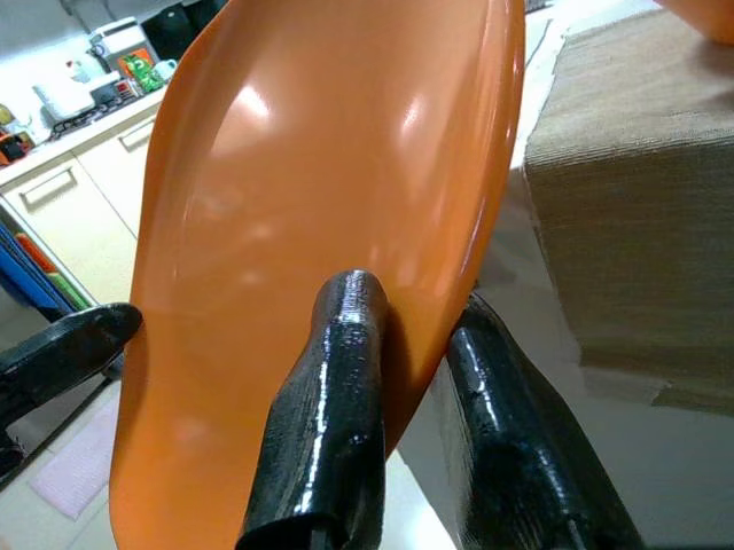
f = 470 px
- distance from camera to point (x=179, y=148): 9.4 inches.
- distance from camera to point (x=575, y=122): 9.6 inches.
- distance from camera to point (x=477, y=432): 2.4 inches.
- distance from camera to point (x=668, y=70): 9.8 inches.
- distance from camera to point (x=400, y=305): 3.8 inches.
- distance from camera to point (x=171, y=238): 9.4 inches.
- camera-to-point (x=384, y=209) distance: 4.8 inches.
